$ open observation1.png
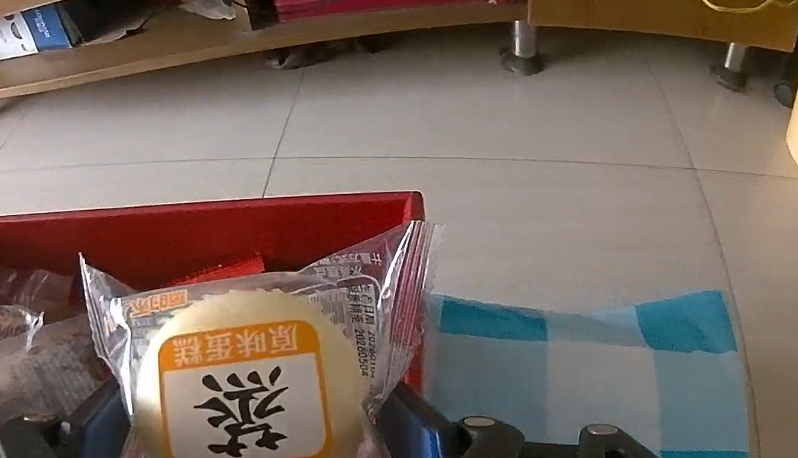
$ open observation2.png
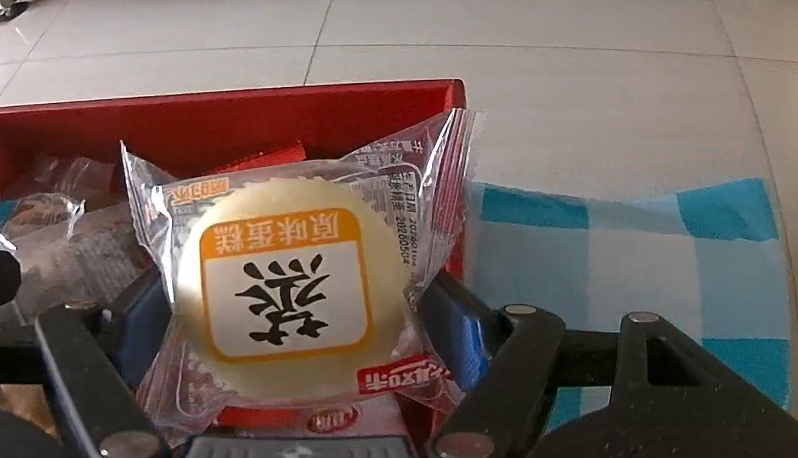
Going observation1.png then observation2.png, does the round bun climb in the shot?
yes
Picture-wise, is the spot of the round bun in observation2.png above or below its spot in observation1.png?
above
